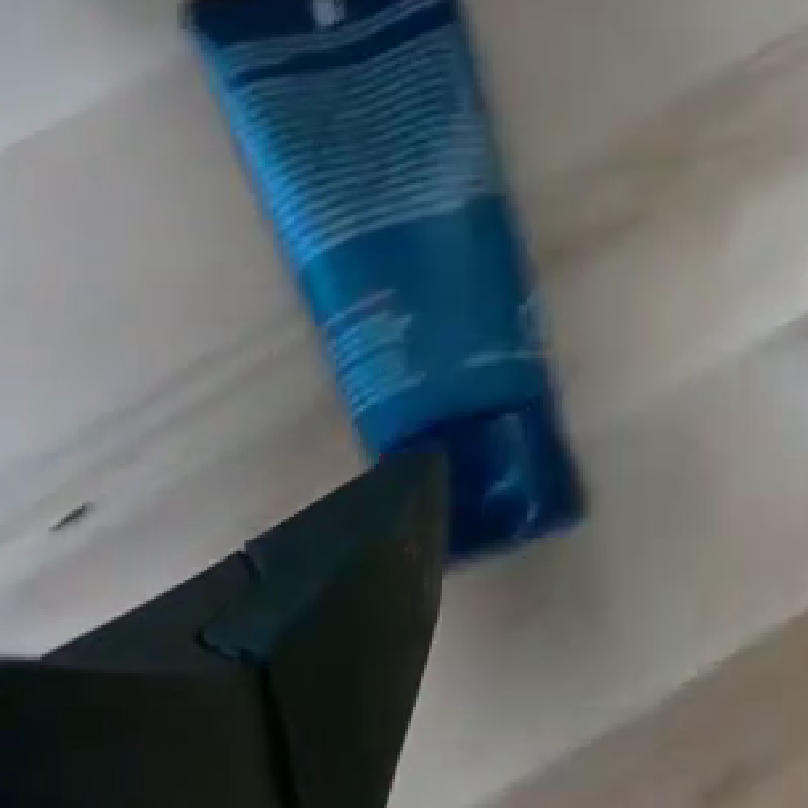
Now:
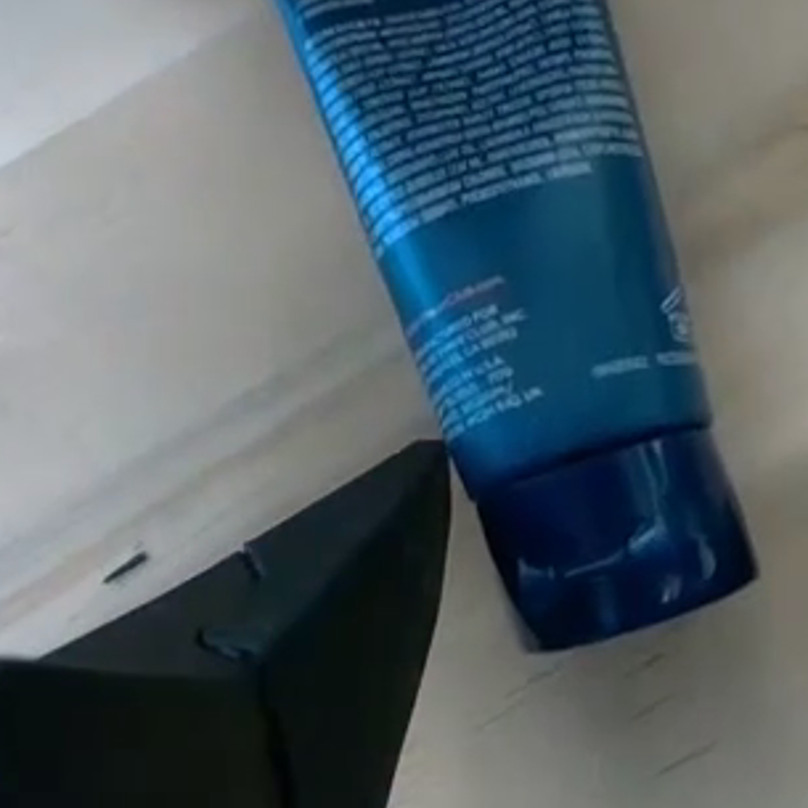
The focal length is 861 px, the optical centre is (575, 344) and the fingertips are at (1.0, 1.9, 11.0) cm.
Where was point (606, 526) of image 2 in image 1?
[474, 473]
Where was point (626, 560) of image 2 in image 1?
[485, 503]
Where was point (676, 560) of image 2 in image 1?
[524, 503]
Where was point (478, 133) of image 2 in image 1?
[374, 176]
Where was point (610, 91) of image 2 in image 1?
[478, 144]
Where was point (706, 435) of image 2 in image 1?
[552, 407]
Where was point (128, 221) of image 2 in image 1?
[70, 227]
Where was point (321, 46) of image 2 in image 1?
[247, 98]
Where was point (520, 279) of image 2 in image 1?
[408, 291]
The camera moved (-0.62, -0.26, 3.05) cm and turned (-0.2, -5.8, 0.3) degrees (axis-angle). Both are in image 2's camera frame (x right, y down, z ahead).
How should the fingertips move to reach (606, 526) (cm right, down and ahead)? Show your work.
Same point in image 1: (474, 473)
Lens distortion: small
Corrected for the turn = (474, 473) rotated by (0.2, 5.8, -0.3) degrees = (562, 469)
Shift in y = 469 - 526 = -57 px
Pixels from centre = 469 - 344 = 125 px
Depth = (focal length * move down - pixels from centre * move ahead) / shift = (861 * (-0.26) - 125 * 3.05) / (-57) = (-223.86 - 381.25) / (-57) = -605.11 / (-57) = 10.6 cm
Right of the camera = (x - centre x) * depth / focal length = (606 - 575) * 10.6 / 861 = 0.4 cm
Down from the camera = (y - centre y) * depth / focal length = (526 - 344) * 10.6 / 861 = 2.2 cm
Offset = (right, down, depth) - fingertips = (0.4, 2.2, 10.6) - (1.0, 1.9, 11.0) = (-0.6, 0.3, -0.4) cm
Between the fingers? yes
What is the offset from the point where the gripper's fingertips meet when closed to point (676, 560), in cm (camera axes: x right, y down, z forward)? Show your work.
Same point in image 1: (524, 503)
Lens distortion: small
Corrected for the turn = (524, 503) rotated by (0.2, 5.8, -0.3) degrees = (612, 500)
Shift in x = 612 - 676 = -64 px
Pixels from centre = 612 - 575 = 37 px
Depth = (focal length * move right - pixels from centre * move ahead) / shift = (861 * (-0.62) - 37 * 3.05) / (-64) = (-533.82 - 112.85) / (-64) = -646.67 / (-64) = 10.1 cm
Right of the camera = (x - centre x) * depth / focal length = (676 - 575) * 10.1 / 861 = 1.2 cm
Down from the camera = (y - centre y) * depth / focal length = (560 - 344) * 10.1 / 861 = 2.5 cm
Offset = (right, down, depth) - fingertips = (1.2, 2.5, 10.1) - (1.0, 1.9, 11.0) = (0.2, 0.6, -0.9) cm
Between the fingers? yes
